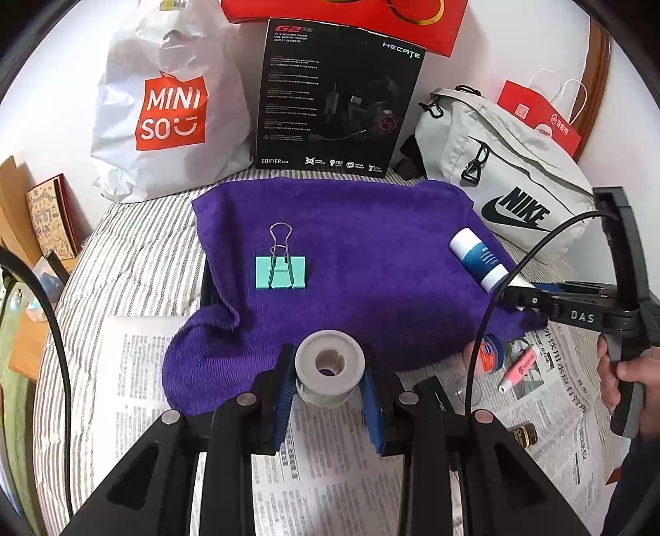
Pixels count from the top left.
### How far does the camera sit from the spot at 420,340?
20.1 cm

### How much distance separates the camera from the spot at 392,415?
7.0 cm

### Tell me the distance from the viewpoint to the spot at 173,227.
24.9 cm

### Which of these is closer to the viewer: the spot at 139,222 or the spot at 395,491?
the spot at 395,491

### How far is the spot at 236,109 from where the picture was taken?
23.9 cm

### How far away does the spot at 458,320 sit from the point where this was shot?
22.1 cm

